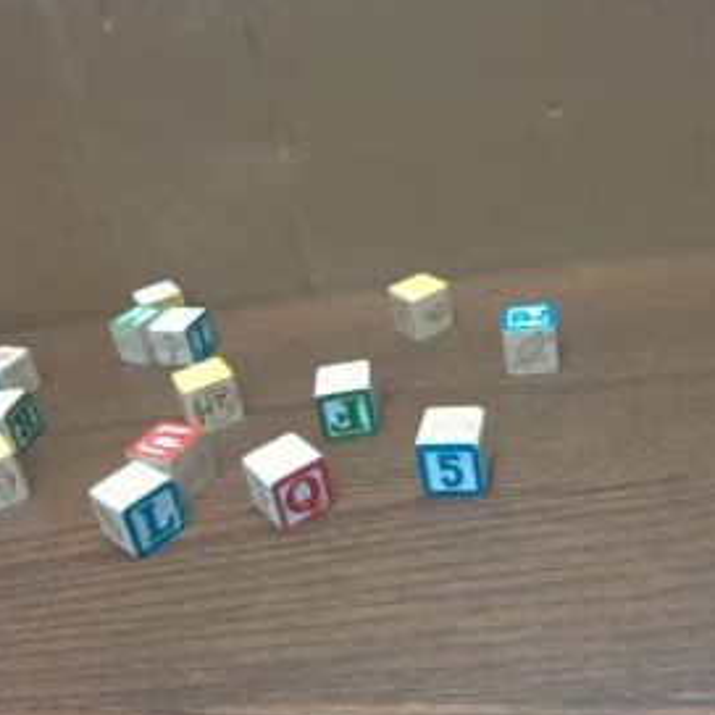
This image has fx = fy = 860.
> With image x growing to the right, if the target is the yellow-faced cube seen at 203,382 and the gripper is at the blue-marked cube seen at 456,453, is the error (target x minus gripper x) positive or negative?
negative
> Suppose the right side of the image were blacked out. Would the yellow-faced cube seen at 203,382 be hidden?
no
